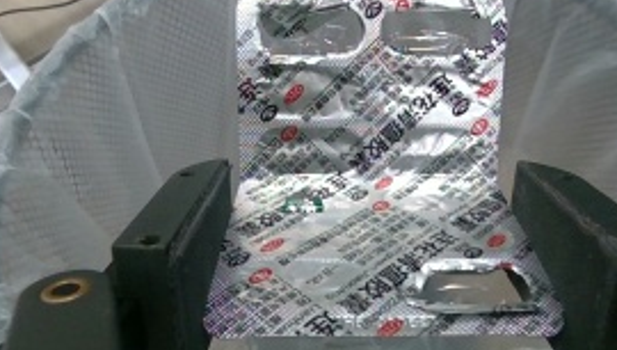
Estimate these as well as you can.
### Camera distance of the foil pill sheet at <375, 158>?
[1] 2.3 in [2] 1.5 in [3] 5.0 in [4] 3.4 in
3

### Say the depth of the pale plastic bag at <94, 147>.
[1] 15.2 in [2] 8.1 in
2

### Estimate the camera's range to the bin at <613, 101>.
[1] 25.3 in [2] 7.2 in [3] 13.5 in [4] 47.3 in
2

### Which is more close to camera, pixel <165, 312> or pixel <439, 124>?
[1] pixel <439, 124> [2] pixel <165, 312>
2

